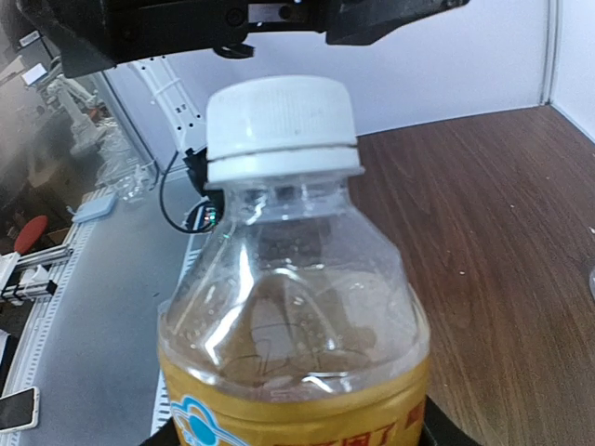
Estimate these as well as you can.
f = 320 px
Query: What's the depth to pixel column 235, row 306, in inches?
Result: 2.4in
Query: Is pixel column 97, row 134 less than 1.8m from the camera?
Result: Yes
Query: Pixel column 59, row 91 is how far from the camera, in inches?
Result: 35.4in
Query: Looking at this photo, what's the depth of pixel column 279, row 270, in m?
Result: 0.062m
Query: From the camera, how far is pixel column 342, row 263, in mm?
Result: 64mm
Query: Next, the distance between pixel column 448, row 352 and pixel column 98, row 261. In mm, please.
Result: 667mm
